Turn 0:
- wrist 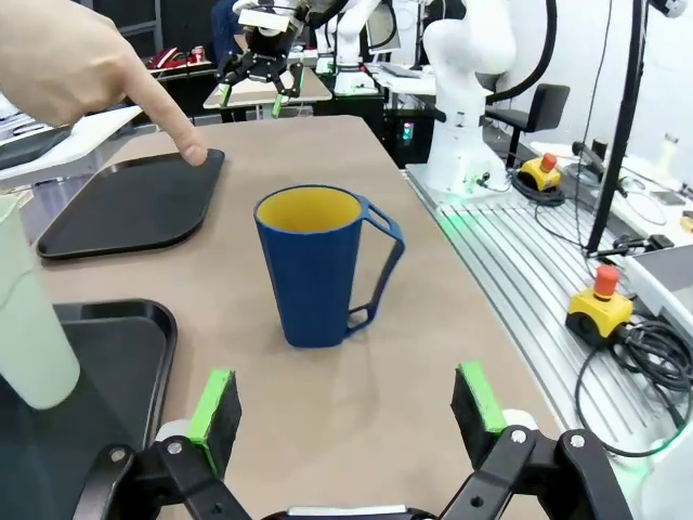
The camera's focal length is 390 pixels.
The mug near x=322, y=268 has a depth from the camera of 267 mm.
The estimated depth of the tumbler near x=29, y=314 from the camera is 216 mm.
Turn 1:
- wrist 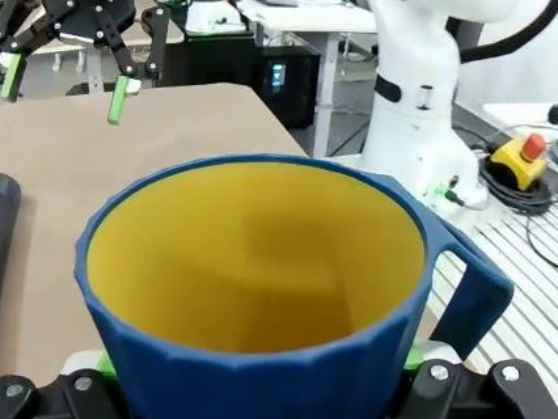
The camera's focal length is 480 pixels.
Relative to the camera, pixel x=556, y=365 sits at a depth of 449 mm.
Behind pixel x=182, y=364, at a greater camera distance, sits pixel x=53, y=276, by 263 mm.
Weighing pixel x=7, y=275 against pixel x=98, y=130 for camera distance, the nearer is pixel x=7, y=275.
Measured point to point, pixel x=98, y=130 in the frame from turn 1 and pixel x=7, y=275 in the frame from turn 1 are 274 mm apart.
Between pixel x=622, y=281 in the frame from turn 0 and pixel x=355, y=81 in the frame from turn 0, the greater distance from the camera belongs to pixel x=355, y=81 in the frame from turn 0.
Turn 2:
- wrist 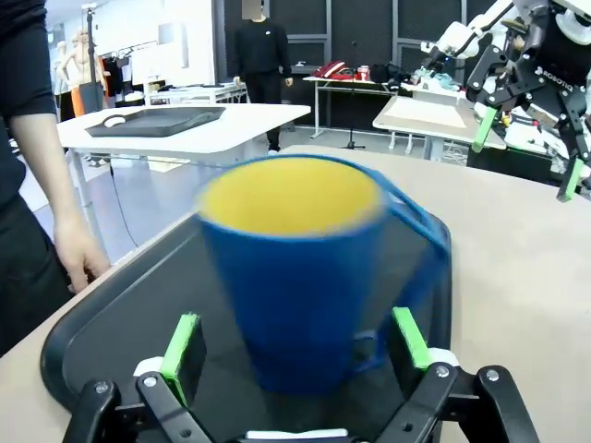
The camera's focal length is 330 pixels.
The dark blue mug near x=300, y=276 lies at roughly 116 mm from the camera.
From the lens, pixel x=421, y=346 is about 107 mm away.
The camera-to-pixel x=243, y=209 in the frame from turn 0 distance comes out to 527 mm.
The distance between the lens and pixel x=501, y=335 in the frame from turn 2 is 211 mm.
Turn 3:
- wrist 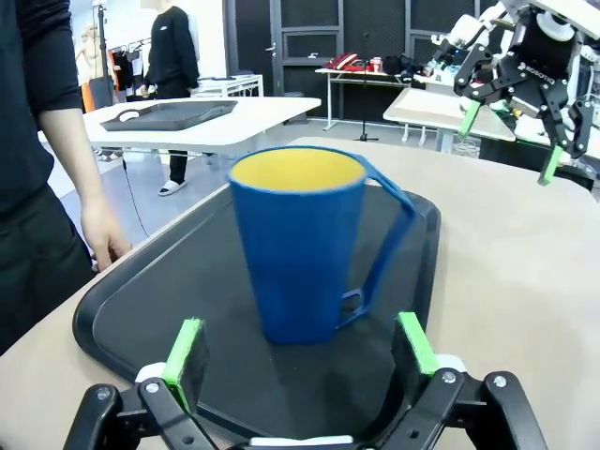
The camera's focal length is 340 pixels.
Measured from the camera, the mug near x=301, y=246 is 171 mm away.
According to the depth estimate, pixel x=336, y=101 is 4351 mm from the camera.
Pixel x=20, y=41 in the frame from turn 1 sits 328 mm from the camera.
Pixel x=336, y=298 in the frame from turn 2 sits 129 mm from the camera.
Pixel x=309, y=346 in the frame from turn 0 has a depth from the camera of 322 mm.
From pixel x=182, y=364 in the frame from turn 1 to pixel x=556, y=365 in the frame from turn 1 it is 523 mm.
